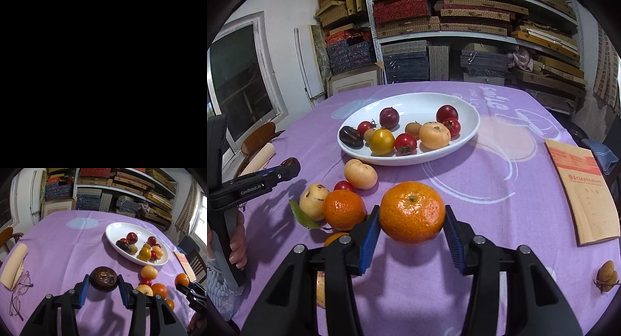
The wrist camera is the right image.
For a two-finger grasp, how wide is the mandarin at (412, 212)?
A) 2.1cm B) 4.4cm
B

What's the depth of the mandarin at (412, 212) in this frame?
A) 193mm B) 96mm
B

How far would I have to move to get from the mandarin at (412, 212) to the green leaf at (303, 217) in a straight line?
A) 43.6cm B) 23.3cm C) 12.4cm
C

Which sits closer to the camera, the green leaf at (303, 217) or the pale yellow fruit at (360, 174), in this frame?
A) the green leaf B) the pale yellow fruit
A

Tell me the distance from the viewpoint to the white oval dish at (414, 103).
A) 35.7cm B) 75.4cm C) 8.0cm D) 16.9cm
A

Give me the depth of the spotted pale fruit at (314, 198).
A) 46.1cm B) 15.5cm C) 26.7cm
B

